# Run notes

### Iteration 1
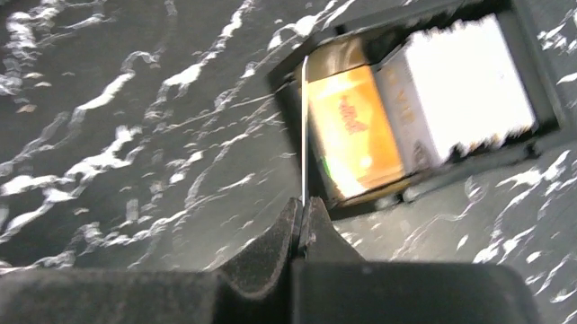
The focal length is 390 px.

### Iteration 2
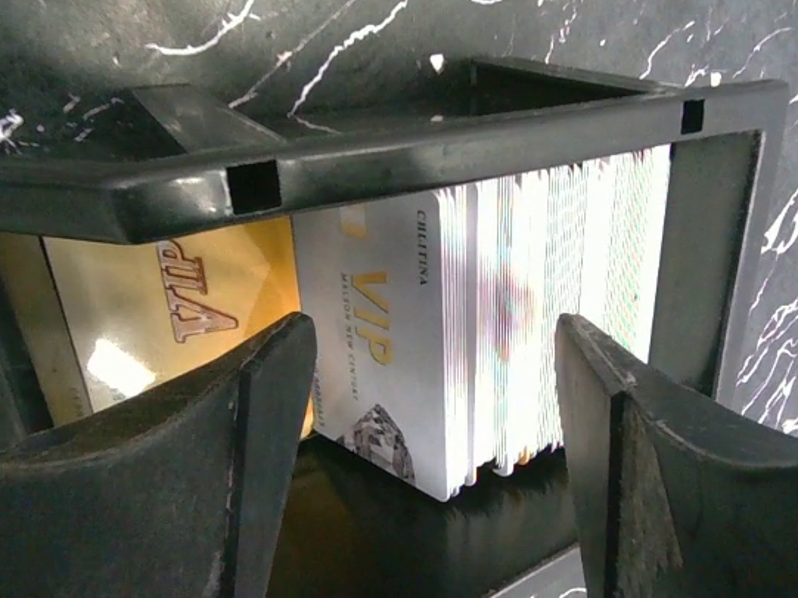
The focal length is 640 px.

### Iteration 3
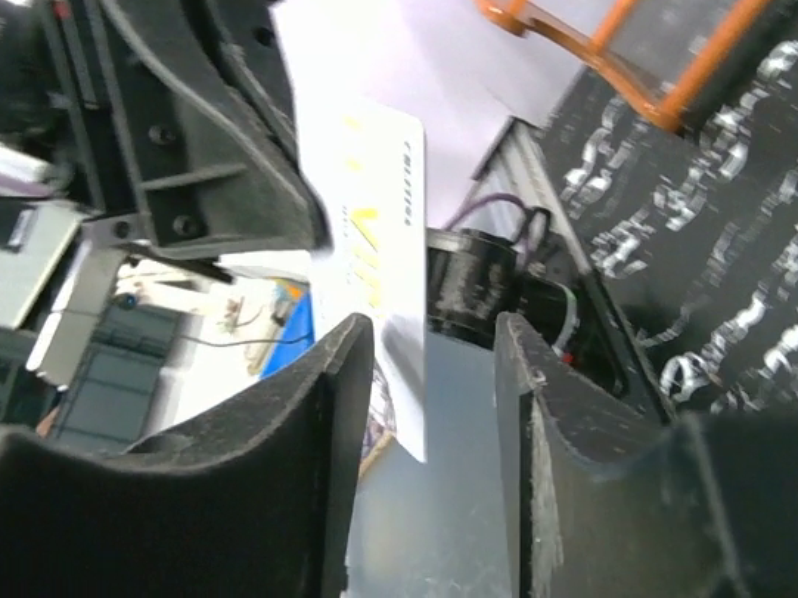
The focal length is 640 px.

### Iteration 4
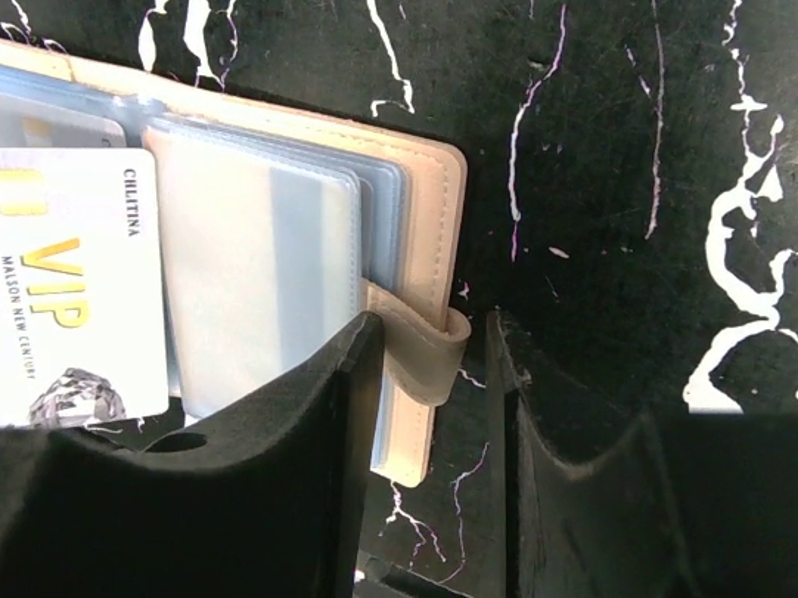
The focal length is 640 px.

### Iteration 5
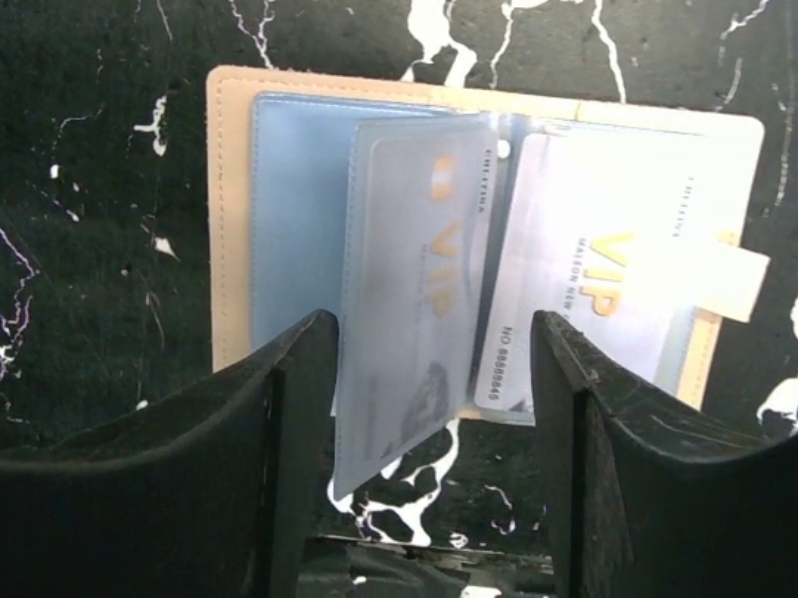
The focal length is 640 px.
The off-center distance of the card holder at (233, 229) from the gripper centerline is 2.2 inches to the left.
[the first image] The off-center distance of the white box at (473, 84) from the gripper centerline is 4.4 inches to the right.
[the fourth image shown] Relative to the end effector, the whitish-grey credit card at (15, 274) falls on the left.
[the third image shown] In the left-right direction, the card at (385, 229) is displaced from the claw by 0.4 inches to the left.
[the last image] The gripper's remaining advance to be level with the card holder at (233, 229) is 1.5 inches.
